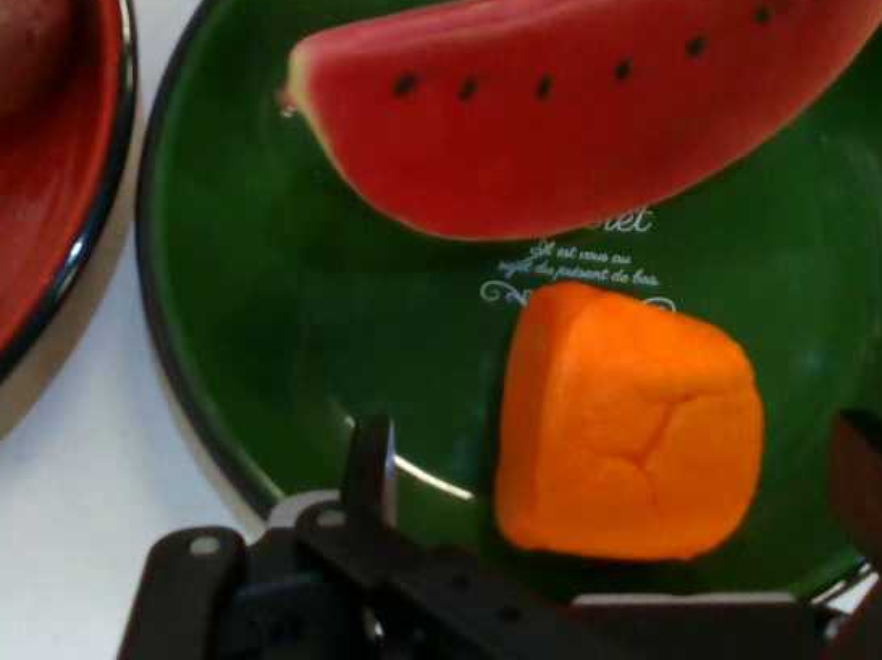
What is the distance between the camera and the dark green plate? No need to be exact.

11 in.

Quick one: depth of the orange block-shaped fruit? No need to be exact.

8 in.

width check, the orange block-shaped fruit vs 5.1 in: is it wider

No.

